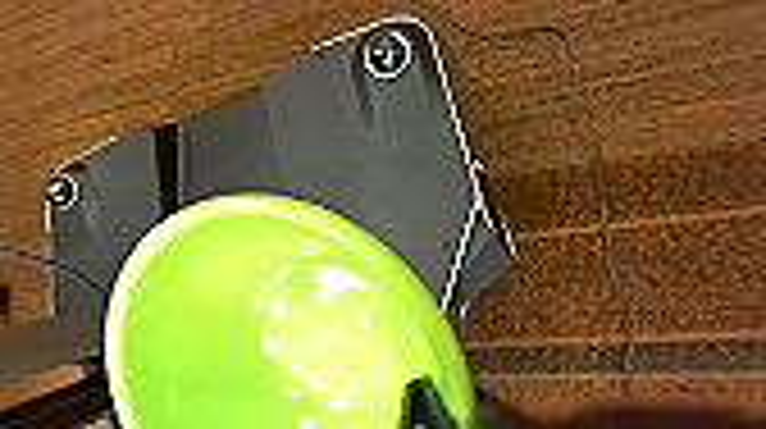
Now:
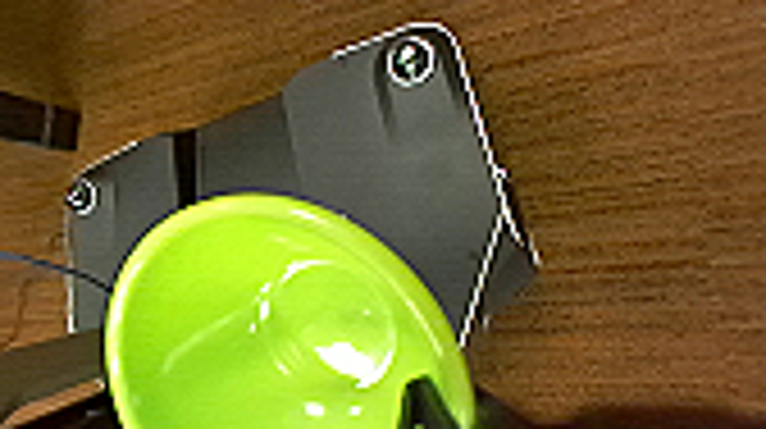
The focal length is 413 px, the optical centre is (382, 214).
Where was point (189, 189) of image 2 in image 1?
[171, 184]
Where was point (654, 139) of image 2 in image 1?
[624, 132]
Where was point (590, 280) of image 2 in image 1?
[563, 267]
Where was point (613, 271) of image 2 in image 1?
[586, 258]
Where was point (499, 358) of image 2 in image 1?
[476, 348]
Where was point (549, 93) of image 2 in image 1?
[525, 88]
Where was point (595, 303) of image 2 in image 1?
[567, 290]
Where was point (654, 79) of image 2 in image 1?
[624, 75]
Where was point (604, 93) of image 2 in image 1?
[577, 88]
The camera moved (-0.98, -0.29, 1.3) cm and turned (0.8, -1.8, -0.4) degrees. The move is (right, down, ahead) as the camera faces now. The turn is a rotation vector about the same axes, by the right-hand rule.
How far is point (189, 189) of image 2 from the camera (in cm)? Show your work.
Same point in image 1: (171, 184)
Lens distortion: small
Corrected for the turn = (171, 184) rotated by (-0.8, 1.8, 0.4) degrees = (187, 189)
Disparity in x = 187 - 189 = -2 px, too small to triangulate
Estimated depth ≈ 60.5 cm
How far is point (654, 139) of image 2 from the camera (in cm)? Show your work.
Same point in image 1: (624, 132)
Lens distortion: small
Corrected for the turn = (624, 132) rotated by (-0.8, 1.8, 0.4) degrees = (642, 138)
Disparity in x = 642 - 654 = -12 px
Pixels from centre = 642 - 382 = 260 px
Depth = (focal length × move right - pixels from centre × move ahead) / disparity = (413 × (-0.98) - 260 × 1.3) / (-12) = (-404.74 - 338) / (-12) = -742.74 / (-12) = 61.9 cm
